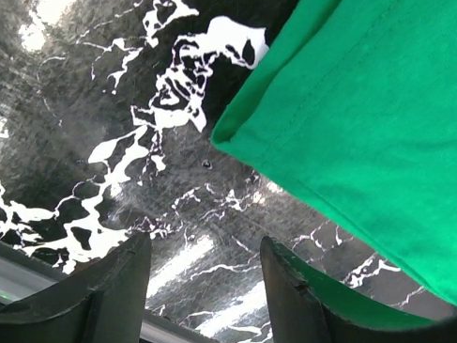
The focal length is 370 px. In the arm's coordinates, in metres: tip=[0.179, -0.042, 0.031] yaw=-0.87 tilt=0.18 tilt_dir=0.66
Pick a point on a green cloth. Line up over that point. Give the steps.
Green cloth: pixel (373, 110)
Spot straight below the gripper: (206, 205)
Error right in the image ≈ 0.061 m
Error up in the image ≈ 0.051 m
Image right, in the arm's axes = (cos(yaw), sin(yaw)) = (cos(-0.87), sin(-0.87)) = (0.645, -0.764)
Image up, in the arm's axes = (-sin(yaw), cos(yaw)) = (0.764, 0.645)
Move = error right × image right + error up × image up = 0.061 × (0.645, -0.764) + 0.051 × (0.764, 0.645) = (0.078, -0.014) m
Target = tip + move = (0.179, -0.042) + (0.078, -0.014) = (0.257, -0.056) m
Distance to move = √(0.078² + (-0.014)²) = 0.079 m
Lined up before moving (within 0.02 m)? 0.079 ≥ 0.02, so no
